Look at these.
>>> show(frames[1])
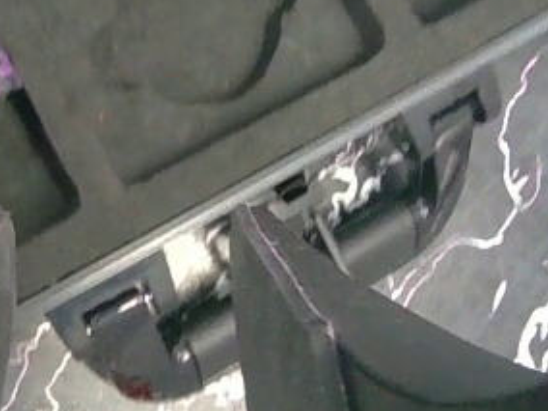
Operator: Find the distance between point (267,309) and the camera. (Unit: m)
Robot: 0.114 m
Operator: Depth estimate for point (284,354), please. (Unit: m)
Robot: 0.103 m
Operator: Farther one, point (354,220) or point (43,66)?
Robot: point (354,220)
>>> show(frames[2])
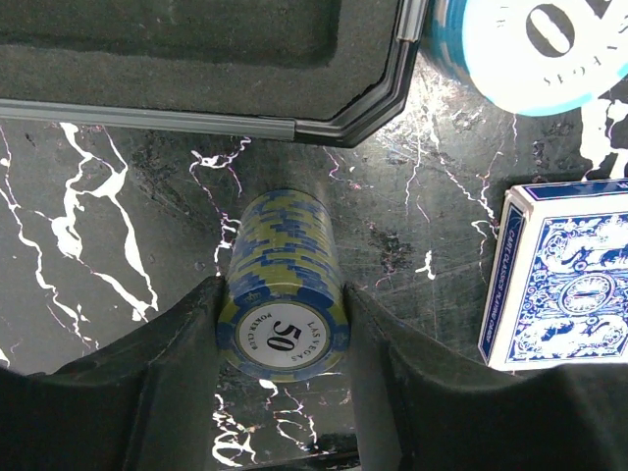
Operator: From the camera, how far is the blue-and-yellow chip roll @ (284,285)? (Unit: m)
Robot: 0.116 m
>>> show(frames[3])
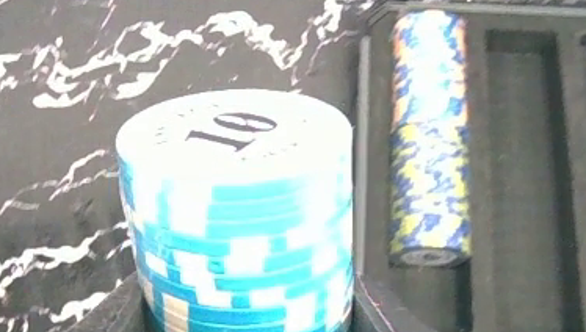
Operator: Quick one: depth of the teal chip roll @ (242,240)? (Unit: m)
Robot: 0.104 m
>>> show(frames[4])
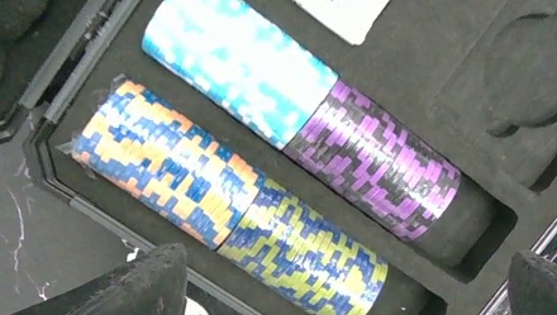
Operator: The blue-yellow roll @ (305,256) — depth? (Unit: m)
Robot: 0.223 m
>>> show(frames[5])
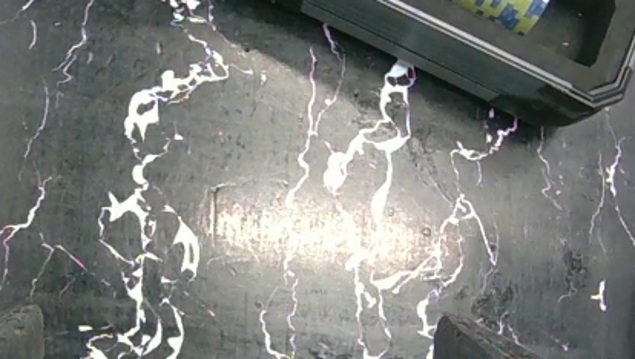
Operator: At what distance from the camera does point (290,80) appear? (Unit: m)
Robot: 0.365 m
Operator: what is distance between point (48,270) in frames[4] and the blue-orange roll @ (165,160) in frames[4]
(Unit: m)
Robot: 0.119 m
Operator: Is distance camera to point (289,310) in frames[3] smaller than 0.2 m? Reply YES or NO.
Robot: YES
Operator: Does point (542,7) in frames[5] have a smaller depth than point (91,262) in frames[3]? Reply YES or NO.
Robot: YES
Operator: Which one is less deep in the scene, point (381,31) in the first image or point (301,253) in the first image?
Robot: point (301,253) in the first image
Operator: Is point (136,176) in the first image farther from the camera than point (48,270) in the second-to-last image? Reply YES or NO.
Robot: NO
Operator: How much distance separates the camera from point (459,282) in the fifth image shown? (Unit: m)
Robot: 0.359 m
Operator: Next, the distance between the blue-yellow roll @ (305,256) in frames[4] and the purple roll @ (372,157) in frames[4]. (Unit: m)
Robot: 0.049 m
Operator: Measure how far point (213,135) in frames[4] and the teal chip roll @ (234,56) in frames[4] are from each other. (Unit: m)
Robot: 0.035 m
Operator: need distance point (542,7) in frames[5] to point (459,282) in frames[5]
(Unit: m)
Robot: 0.141 m
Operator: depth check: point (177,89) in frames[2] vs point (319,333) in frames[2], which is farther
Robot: point (319,333) in frames[2]
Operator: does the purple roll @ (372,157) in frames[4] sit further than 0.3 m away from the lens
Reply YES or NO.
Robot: NO
